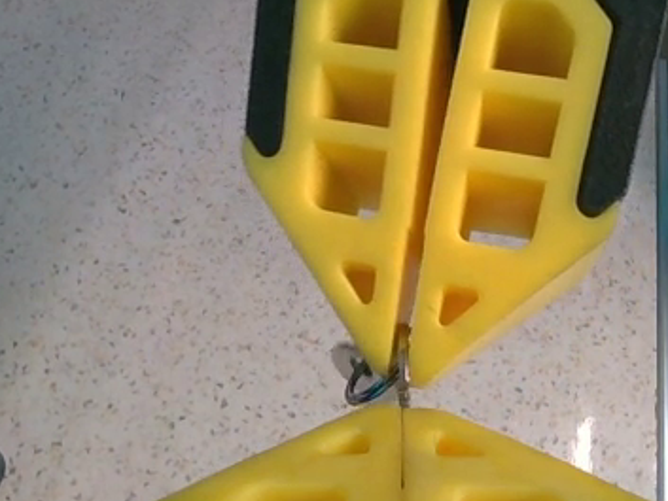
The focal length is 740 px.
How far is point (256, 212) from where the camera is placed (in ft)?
1.45

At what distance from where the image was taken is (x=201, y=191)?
17.45 inches

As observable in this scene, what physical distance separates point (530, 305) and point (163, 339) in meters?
0.32

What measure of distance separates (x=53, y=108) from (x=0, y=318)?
140 mm

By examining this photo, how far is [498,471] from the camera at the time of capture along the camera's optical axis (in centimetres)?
7.4

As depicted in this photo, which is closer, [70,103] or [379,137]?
[379,137]

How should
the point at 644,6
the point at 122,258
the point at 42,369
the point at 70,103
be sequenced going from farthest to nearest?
the point at 70,103
the point at 122,258
the point at 42,369
the point at 644,6

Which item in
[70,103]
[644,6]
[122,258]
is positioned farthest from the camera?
[70,103]

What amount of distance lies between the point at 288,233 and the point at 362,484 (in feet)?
0.15

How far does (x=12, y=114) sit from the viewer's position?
0.46m

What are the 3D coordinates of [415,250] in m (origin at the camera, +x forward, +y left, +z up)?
(0.108, -0.012, 0.000)

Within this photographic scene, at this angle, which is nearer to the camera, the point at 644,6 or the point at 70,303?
the point at 644,6

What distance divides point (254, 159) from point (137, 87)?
39.6cm

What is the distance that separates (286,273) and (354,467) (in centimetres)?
34.8

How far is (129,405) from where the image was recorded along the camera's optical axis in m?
0.38

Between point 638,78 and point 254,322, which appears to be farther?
point 254,322

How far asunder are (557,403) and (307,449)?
0.35 m

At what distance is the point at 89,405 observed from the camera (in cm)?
37.7

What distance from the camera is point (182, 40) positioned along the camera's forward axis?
501mm

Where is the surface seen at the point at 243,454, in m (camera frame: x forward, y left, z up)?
(0.372, 0.043, -0.098)

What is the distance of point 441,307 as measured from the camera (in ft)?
0.34

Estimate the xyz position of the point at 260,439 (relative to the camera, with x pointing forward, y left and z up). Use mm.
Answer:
(377, 35, -92)

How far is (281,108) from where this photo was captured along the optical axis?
106 millimetres
